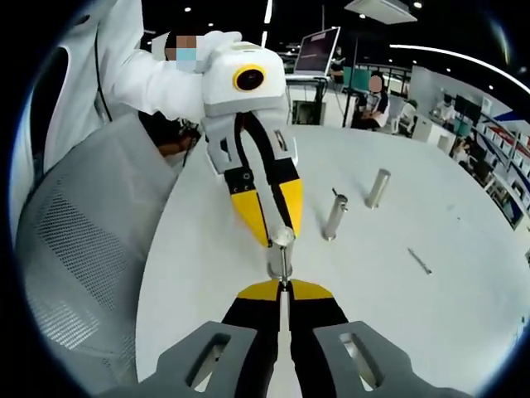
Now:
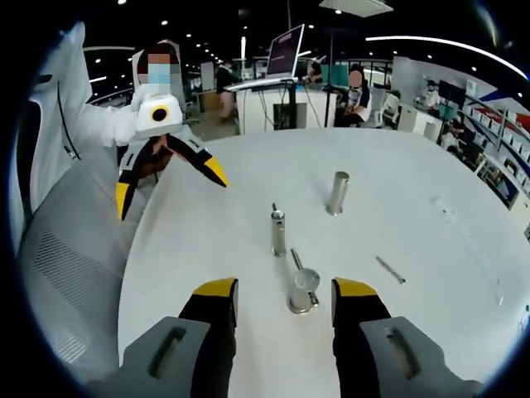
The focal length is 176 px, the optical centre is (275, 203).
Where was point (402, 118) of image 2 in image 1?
[417, 128]
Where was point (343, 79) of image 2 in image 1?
[364, 83]
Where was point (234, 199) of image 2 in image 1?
hidden
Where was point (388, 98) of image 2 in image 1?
[405, 107]
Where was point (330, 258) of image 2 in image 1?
[373, 245]
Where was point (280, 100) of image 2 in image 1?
[304, 97]
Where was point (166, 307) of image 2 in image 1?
[208, 291]
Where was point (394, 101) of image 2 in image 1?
[410, 111]
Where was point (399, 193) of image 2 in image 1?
[422, 196]
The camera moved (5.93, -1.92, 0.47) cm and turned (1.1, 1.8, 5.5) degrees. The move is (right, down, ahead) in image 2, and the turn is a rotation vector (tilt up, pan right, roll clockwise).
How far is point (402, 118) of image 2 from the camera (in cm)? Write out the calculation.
In image 1: (417, 128)
Lens distortion: too large to triangulate
Depth: about 216.1 cm
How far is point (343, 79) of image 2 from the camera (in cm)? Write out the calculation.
In image 1: (364, 83)
Lens distortion: too large to triangulate
Depth: about 130.6 cm
